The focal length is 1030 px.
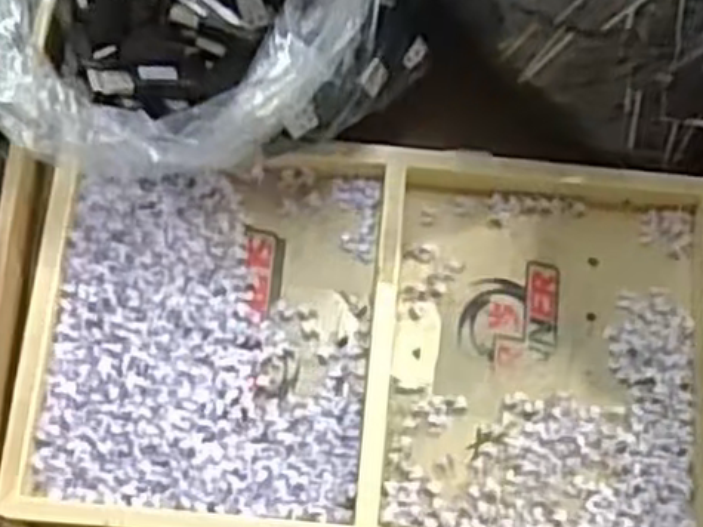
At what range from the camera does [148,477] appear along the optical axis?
45.8 cm

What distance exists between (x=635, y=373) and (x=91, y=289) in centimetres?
26.2

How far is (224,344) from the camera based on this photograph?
1.598 ft

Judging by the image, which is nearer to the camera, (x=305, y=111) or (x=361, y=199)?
(x=305, y=111)

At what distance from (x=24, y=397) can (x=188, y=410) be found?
7.3 cm

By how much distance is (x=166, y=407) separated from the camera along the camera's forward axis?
1.537 ft

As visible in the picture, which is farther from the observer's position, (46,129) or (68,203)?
(68,203)

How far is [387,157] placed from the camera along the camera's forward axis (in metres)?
0.510

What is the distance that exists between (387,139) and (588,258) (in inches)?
4.83

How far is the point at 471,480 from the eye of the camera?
1.539ft

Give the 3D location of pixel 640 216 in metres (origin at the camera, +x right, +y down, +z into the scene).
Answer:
(0.145, -0.023, 0.516)

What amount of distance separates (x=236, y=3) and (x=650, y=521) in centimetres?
31.6

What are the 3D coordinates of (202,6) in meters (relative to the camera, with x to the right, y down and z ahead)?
(-0.071, -0.122, 0.512)

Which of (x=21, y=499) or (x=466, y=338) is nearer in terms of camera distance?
(x=21, y=499)

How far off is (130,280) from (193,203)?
0.053 meters

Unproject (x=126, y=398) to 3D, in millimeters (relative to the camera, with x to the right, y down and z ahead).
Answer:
(-102, 62, 467)

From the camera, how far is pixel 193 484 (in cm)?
45.7

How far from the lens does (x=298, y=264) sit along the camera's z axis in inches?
20.06

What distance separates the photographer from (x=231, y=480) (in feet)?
1.509

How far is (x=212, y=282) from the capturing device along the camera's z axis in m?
0.498

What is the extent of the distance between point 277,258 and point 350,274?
0.120ft
